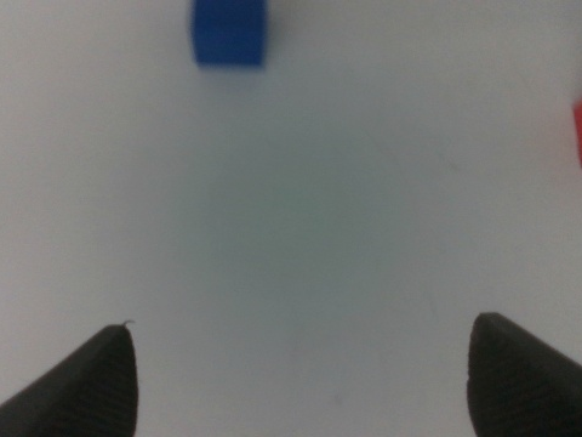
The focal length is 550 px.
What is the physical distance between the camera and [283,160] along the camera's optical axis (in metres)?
0.39

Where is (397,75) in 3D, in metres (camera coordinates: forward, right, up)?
(0.408, 0.078, 0.105)

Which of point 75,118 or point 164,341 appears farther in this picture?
point 75,118

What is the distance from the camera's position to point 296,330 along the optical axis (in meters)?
0.36

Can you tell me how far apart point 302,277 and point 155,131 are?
0.474 ft

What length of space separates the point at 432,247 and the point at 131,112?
0.756 feet

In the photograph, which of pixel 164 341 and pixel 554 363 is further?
pixel 164 341

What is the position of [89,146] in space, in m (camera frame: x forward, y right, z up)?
(0.379, -0.140, 0.050)

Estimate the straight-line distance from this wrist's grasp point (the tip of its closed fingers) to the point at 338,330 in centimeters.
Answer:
25.3

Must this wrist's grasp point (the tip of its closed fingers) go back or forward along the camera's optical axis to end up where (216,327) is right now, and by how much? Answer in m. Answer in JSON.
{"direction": "forward", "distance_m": 0.242}

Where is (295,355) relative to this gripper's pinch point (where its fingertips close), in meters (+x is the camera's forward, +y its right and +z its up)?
(0.242, 0.000, -0.059)

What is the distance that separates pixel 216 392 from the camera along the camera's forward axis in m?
0.35

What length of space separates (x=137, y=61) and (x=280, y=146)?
0.394ft

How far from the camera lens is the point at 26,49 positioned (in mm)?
390

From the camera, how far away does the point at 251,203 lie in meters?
0.38

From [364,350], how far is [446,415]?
6.7 cm

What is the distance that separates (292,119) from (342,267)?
112 millimetres

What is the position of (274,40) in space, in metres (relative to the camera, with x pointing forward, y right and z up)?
(0.407, -0.012, 0.132)

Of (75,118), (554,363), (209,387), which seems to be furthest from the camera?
(75,118)

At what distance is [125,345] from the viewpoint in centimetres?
11.2

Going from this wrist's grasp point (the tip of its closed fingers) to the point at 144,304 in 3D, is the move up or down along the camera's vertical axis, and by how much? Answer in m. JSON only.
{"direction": "down", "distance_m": 0.025}

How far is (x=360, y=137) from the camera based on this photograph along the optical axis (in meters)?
0.40

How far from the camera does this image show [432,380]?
36.5 centimetres

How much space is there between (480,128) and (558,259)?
0.11 m

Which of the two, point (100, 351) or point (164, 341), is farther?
point (164, 341)

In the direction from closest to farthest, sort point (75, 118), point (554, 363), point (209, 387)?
point (554, 363), point (209, 387), point (75, 118)

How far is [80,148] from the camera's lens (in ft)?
1.24
